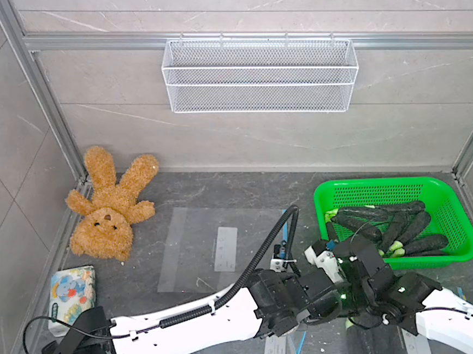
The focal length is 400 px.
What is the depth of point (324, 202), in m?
1.06
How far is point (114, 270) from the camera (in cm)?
101.2
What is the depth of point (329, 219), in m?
1.08
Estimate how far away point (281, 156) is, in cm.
123.4
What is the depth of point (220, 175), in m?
1.22
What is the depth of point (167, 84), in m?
0.90
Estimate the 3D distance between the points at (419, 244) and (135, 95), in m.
0.84
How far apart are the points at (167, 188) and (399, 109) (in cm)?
70.2
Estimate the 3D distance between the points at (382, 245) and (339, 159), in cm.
33.6
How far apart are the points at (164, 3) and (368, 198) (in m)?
0.71
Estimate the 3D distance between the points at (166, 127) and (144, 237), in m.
0.32
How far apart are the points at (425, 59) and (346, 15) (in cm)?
24.8
